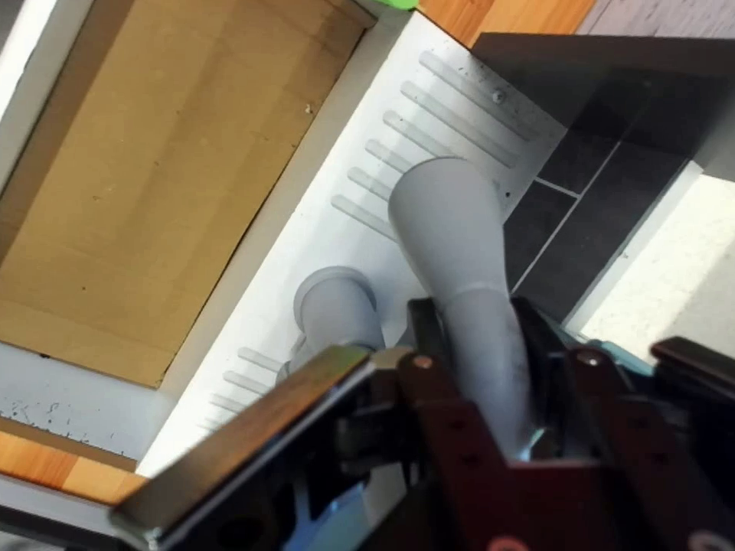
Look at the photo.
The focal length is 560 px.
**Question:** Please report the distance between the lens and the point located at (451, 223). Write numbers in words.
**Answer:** seven inches

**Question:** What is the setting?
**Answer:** Indoors, by a white slotted panel

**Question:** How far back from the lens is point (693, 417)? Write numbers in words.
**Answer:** five inches

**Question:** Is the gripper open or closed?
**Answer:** It is partly open, with a grey object between its fingers.

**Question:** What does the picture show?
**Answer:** A dark gripper has a smooth grey, rounded handle-like object between its fingers, with a similar grey object beside it, above a white slotted panel and a brown board.

